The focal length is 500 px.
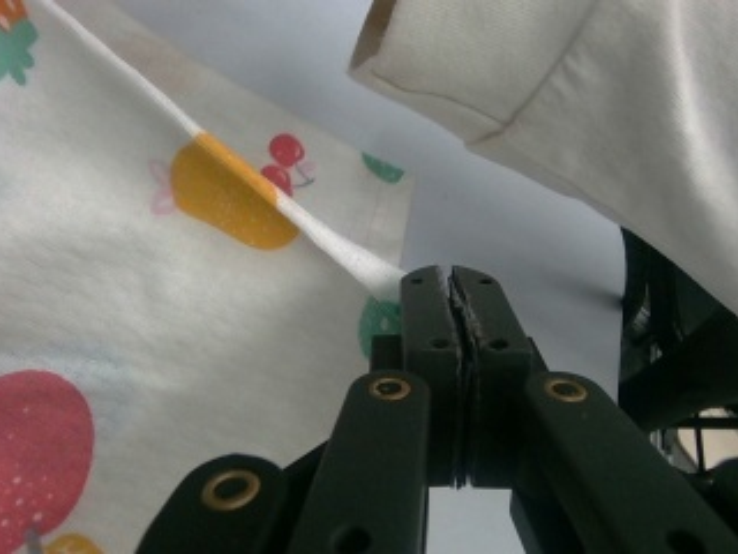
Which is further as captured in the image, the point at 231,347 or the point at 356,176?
the point at 356,176

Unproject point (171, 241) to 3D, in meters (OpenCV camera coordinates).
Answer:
(-0.065, -0.012, 0.170)

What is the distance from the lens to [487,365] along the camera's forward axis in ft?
0.259

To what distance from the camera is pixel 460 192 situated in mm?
246

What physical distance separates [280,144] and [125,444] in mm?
122

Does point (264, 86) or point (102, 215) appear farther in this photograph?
point (264, 86)

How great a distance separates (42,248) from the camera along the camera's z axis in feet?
0.493

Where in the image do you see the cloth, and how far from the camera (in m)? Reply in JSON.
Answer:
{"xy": [86, 301], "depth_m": 0.152}

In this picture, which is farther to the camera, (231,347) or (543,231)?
(543,231)

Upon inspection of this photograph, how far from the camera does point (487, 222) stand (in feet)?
0.804

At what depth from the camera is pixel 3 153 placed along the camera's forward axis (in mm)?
157

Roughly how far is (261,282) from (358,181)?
2.65 inches

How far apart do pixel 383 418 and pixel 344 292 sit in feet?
0.394

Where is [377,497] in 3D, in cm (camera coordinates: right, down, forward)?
(0.1, 2.4, 5.4)

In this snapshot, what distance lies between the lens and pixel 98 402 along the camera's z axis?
146 millimetres

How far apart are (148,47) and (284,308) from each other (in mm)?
115

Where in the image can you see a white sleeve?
[718,148]

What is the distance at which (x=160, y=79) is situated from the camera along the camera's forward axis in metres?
0.193

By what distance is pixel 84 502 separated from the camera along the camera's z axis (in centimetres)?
13.6
